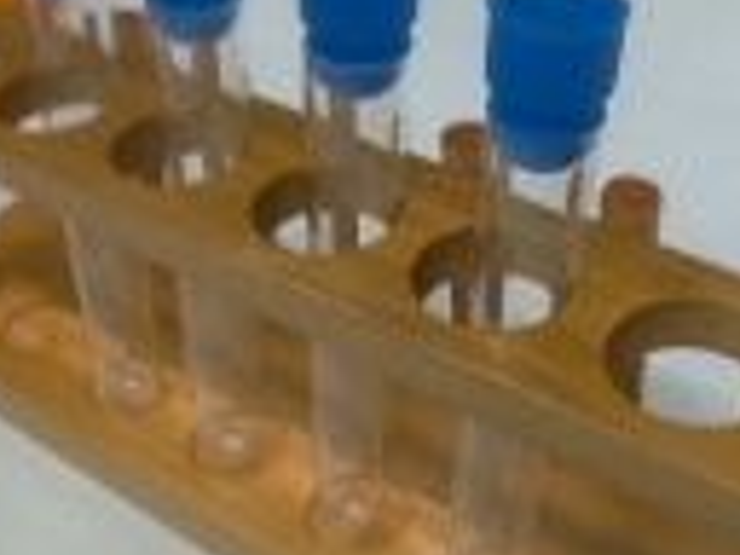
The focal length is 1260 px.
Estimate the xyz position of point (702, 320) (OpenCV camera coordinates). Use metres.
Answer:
(0.043, 0.006, 0.162)

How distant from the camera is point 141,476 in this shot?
0.245 m

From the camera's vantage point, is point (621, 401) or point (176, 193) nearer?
point (621, 401)

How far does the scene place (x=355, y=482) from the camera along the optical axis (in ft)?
0.722

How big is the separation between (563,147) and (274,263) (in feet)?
0.154

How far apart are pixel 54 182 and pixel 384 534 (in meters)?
0.085

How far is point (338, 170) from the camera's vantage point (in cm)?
17.8

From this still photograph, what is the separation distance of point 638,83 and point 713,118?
0.027 meters

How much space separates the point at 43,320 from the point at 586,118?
0.553 feet

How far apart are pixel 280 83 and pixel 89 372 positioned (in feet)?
0.451

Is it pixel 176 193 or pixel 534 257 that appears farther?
pixel 176 193

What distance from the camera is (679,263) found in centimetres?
16.6

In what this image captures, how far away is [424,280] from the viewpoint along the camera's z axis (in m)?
0.176

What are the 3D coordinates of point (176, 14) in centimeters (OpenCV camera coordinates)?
(-2.7, -3.7, 17.9)

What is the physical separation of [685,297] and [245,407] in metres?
0.100

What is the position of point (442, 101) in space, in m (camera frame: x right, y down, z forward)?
(0.021, -0.050, 0.358)

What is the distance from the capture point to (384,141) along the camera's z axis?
0.175m

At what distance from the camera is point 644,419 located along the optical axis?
0.481 ft

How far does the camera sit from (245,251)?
0.178 meters

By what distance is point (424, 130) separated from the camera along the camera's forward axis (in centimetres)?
34.9
